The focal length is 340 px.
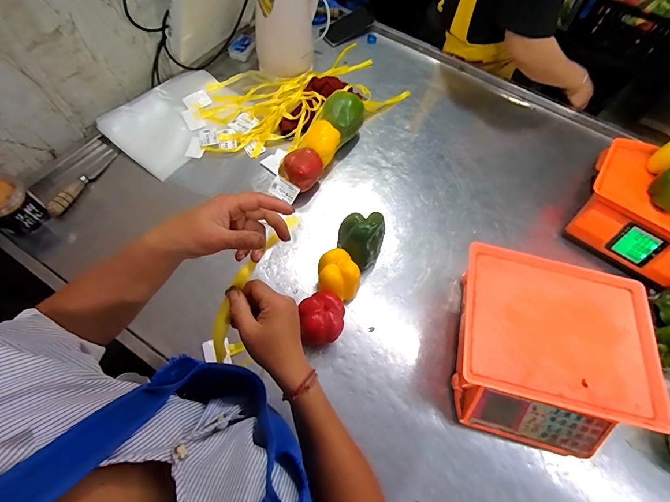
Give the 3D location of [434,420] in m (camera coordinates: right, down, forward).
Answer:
(0.167, 0.286, 0.571)

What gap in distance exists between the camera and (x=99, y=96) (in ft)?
2.45

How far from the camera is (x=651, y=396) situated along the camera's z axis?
0.49m

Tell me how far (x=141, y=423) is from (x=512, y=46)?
1034mm

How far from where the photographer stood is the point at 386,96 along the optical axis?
91.7cm

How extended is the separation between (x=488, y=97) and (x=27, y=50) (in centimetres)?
103.8

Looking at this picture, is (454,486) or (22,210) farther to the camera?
(22,210)

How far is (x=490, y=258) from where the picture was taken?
1.922 feet

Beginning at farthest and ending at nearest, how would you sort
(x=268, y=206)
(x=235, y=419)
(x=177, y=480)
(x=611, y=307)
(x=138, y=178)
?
(x=138, y=178), (x=611, y=307), (x=268, y=206), (x=235, y=419), (x=177, y=480)

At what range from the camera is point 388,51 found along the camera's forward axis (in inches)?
39.39

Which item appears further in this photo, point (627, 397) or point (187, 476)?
point (627, 397)

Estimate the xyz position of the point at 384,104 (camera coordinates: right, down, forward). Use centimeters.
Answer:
(13.2, -38.8, 89.7)

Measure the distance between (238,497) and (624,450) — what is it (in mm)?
682

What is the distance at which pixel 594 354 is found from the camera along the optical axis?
0.52 m

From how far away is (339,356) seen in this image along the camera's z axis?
60.5cm

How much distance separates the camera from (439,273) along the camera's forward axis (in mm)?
694

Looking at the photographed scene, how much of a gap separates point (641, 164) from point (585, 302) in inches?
14.33

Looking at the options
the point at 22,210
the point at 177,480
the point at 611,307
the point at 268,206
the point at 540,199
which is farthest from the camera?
the point at 540,199

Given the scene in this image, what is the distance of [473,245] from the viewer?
1.944ft

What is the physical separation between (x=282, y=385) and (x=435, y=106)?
861mm

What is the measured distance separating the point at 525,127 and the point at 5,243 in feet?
3.93

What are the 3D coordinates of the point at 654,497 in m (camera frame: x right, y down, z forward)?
(0.521, 0.402, 0.554)

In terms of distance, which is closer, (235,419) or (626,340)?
(235,419)
